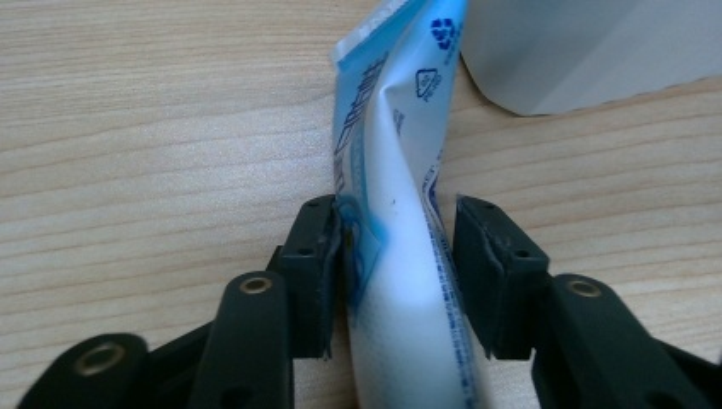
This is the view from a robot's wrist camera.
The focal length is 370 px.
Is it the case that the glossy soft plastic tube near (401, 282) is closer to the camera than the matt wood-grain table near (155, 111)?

Yes

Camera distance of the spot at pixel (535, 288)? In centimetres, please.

Approximately 7.0cm

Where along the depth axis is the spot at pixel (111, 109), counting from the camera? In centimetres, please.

Approximately 12.2cm

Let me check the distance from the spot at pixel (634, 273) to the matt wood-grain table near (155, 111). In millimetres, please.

Approximately 161mm

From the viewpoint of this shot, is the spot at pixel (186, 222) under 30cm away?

Yes

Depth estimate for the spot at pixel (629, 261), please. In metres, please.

Approximately 0.113m

